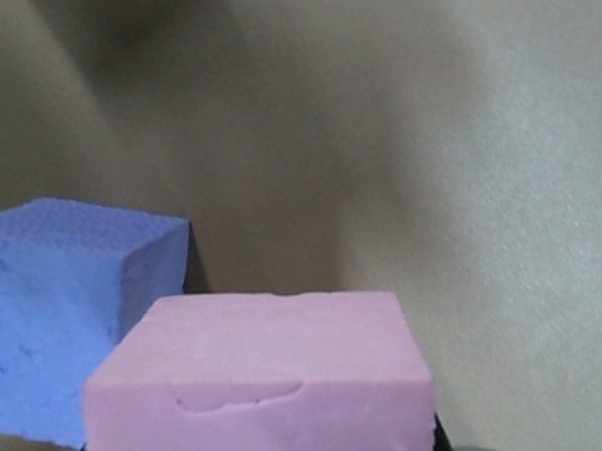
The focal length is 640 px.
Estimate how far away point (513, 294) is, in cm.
22.7
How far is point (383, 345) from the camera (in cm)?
12.3
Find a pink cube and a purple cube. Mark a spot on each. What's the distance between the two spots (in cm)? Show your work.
Pink cube: pixel (261, 436), depth ≈ 10.6 cm
Purple cube: pixel (52, 314), depth ≈ 18.4 cm
Difference in the image plane ≈ 6.7 cm
Depth difference = 18.4 - 10.6 = 7.8 cm
Straight-line distance = sqrt(difference in the image plane^2 + depth difference^2) = sqrt(6.7^2 + 7.8^2) = 10.3 cm
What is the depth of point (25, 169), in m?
0.25
